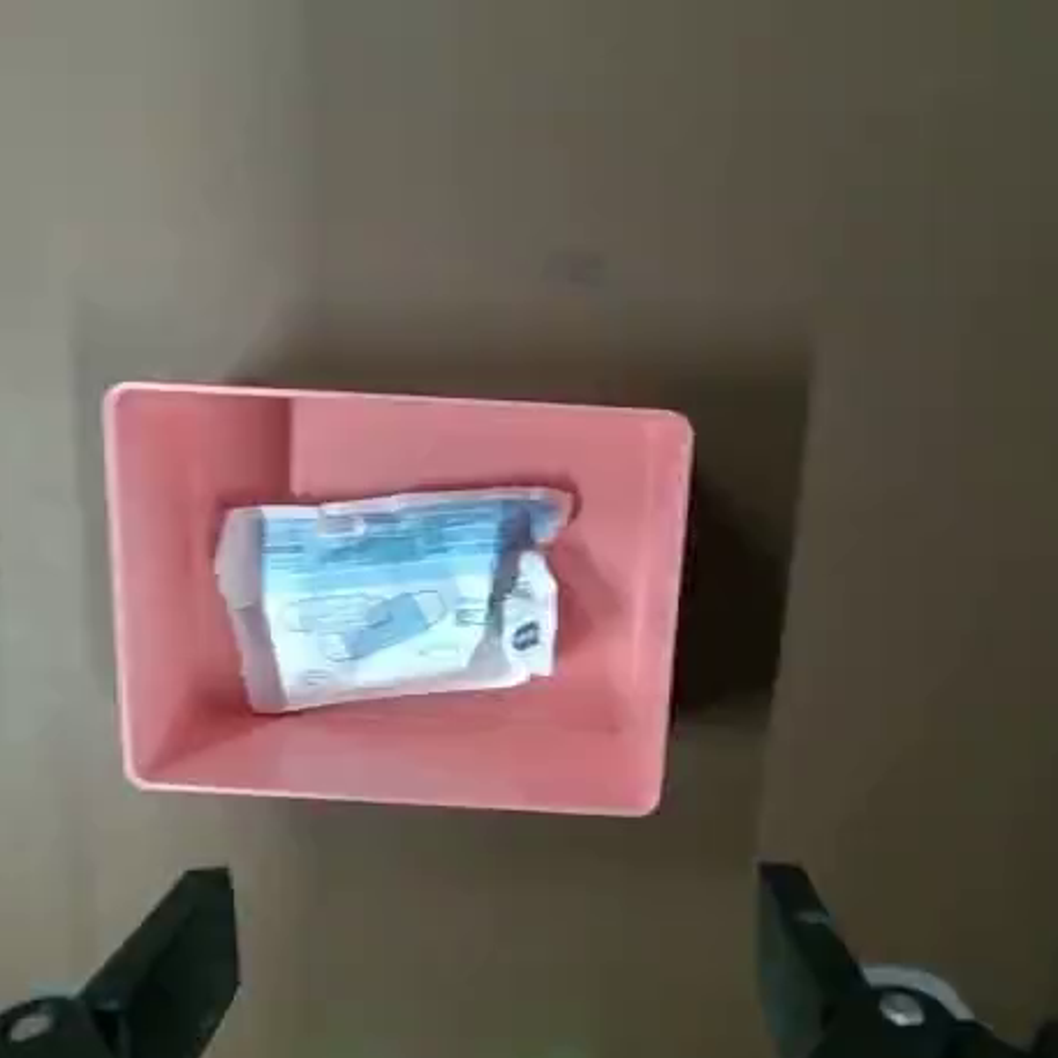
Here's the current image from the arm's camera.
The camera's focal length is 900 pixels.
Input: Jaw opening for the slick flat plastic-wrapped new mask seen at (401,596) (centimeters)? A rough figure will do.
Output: 12 centimeters.
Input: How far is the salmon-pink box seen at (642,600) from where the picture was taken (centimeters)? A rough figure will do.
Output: 53 centimeters.
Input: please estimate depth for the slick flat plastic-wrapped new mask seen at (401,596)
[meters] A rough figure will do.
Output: 0.51 meters.
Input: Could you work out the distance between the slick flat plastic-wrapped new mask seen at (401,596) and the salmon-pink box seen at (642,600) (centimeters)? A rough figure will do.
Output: 14 centimeters.
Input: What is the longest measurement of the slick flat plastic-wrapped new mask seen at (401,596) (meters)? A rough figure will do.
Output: 0.19 meters.
